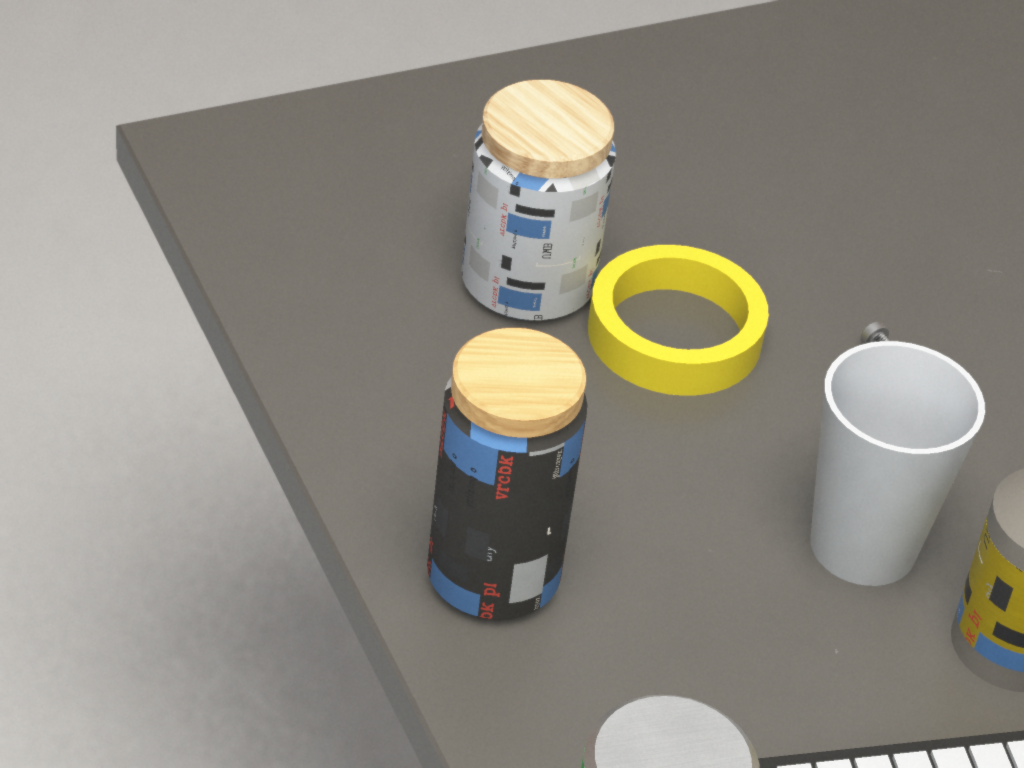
The roll of tape near (668, 361) — how wide is it in reality? Round it. Reply in plain English. Answer: I'd say 0.1 metres.
Could a parallel gripper set to 0.04 metres close around the jar near (506, 472)? Reply YES or NO. Answer: NO
How do the roll of tape near (668, 361) and the jar near (506, 472) compare, which is closer to the camera? Reply in plain English. Answer: The jar is in front.
teleop here, will the cup near (876, 479) fit between the pads at 0.1 metres open? Reply YES or NO. Answer: YES
